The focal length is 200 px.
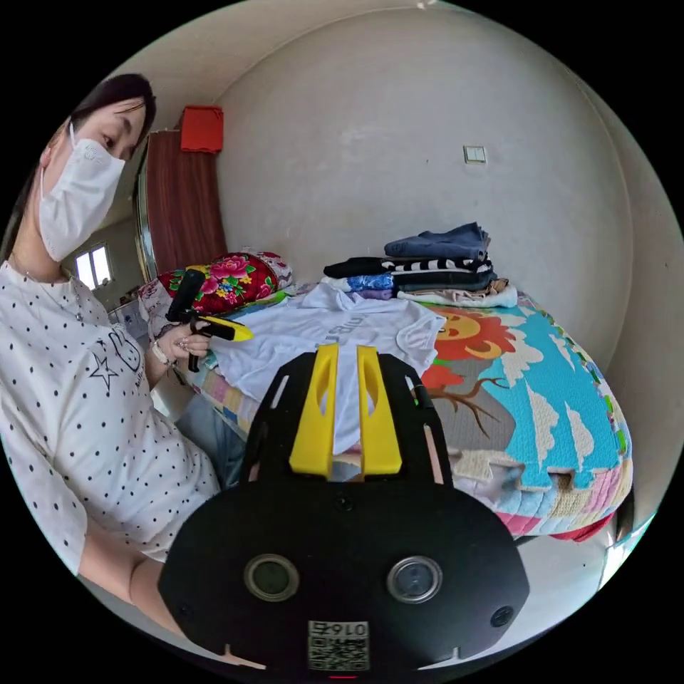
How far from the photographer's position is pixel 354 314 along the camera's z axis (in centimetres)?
64.0

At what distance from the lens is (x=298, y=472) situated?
58 mm

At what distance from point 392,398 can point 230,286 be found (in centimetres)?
123.8

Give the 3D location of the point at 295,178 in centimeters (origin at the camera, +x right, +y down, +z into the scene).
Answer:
(-33.2, -115.4, 106.0)

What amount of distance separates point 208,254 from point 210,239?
0.14m

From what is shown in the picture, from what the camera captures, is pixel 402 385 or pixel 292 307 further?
pixel 292 307

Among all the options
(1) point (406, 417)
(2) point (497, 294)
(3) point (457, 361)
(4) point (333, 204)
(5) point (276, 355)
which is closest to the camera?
(1) point (406, 417)

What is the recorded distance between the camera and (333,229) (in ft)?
3.75

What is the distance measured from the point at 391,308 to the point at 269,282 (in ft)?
3.07

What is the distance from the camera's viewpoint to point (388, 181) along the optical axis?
85.5 centimetres

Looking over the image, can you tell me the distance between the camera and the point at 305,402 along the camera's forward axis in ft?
0.26

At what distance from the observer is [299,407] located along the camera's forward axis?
77mm

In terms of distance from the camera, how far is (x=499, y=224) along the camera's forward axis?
70.3 centimetres

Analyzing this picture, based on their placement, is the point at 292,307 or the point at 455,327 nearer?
the point at 455,327

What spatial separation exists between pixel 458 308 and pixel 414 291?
0.671 ft

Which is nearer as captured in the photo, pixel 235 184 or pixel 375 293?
pixel 375 293

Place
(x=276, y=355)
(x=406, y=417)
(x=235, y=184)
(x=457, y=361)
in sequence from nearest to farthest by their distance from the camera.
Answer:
1. (x=406, y=417)
2. (x=457, y=361)
3. (x=276, y=355)
4. (x=235, y=184)

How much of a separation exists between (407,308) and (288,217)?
3.911 ft

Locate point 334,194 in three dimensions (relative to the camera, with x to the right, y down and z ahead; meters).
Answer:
(-0.058, -0.940, 1.021)

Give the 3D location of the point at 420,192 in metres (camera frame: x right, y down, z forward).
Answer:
(0.399, -0.809, 0.814)

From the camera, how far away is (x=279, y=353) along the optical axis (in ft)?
1.48

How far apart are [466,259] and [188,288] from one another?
0.78 metres

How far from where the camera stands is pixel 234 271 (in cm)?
112.4
